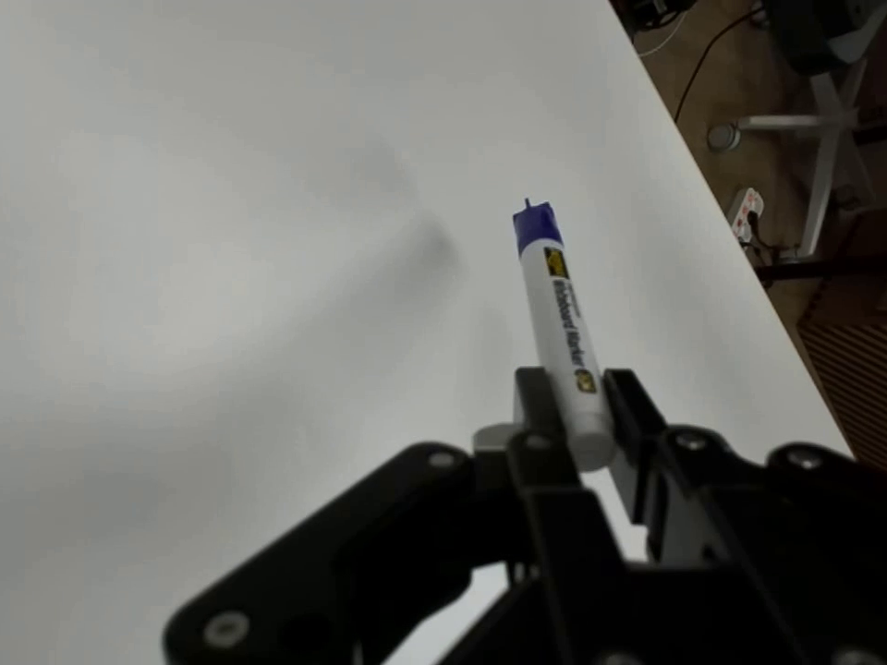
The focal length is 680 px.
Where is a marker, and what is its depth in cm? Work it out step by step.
Position in the image: (561, 315)
Endpoints: (536, 343), (586, 328)
Apparent size = sqrt((586 - 536)**2 + (343 - 328)**2) = 52 px
Actual size ~ 1.4 cm
Distance from the camera = focal length * actual size / apparent size = 680 * 1.4 / 52 = 18.3 cm
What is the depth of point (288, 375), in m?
0.25
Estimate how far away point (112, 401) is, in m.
0.21
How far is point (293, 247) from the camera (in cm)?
25.1
